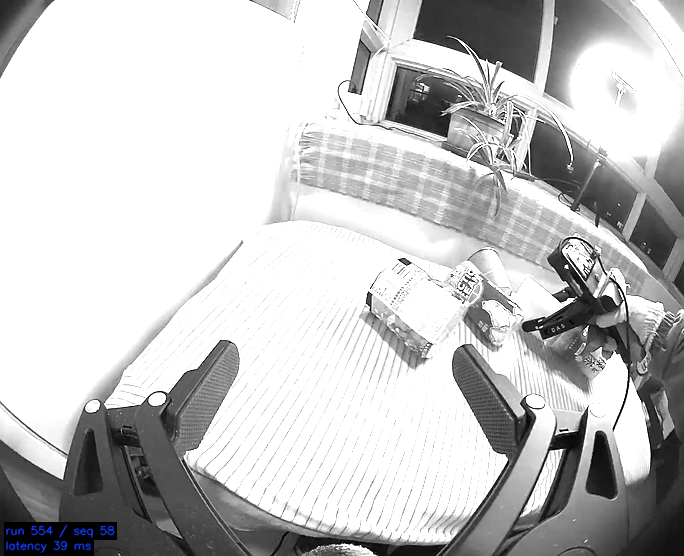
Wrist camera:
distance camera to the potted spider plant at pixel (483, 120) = 0.44 m
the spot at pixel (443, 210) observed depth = 0.46 m
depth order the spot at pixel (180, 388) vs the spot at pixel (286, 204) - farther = the spot at pixel (286, 204)
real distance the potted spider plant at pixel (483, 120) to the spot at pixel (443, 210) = 0.24 m
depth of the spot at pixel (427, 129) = 1.06 m
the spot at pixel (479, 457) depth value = 0.18 m
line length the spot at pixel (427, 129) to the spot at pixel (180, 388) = 1.30 m
